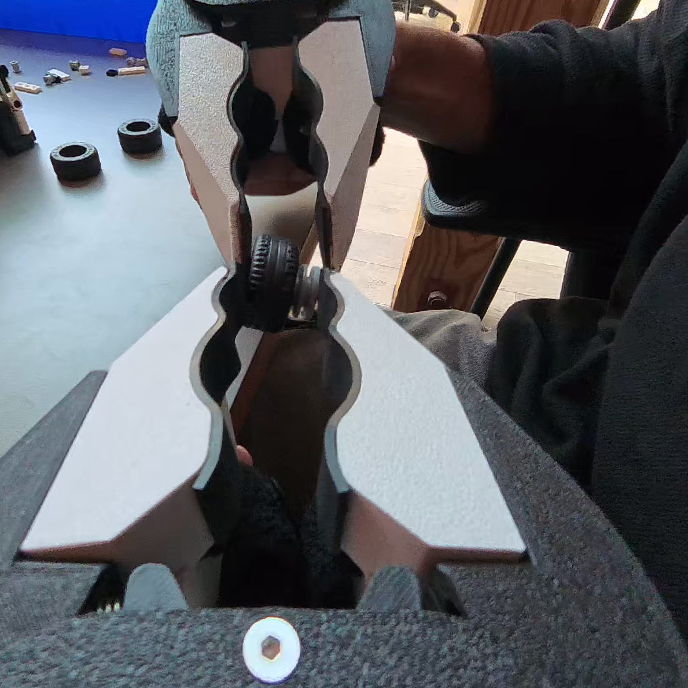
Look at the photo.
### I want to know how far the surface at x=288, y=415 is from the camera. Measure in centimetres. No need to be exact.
Roughly 34 cm.

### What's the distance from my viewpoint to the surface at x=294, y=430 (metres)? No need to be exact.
Roughly 0.33 m.

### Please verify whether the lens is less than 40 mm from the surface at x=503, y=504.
No.

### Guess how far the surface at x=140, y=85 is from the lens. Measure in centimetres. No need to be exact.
Roughly 39 cm.

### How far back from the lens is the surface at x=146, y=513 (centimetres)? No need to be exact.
Roughly 6 cm.

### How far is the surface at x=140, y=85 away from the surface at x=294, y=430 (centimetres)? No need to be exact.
Roughly 33 cm.

